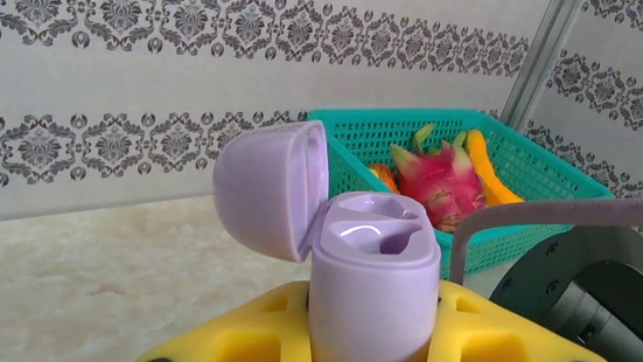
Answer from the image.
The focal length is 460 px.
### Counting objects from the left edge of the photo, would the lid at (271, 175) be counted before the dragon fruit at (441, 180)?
yes

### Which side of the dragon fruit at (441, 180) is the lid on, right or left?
left

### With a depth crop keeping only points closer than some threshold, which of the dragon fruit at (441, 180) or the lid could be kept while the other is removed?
the lid

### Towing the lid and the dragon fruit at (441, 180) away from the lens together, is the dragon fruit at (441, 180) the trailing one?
no

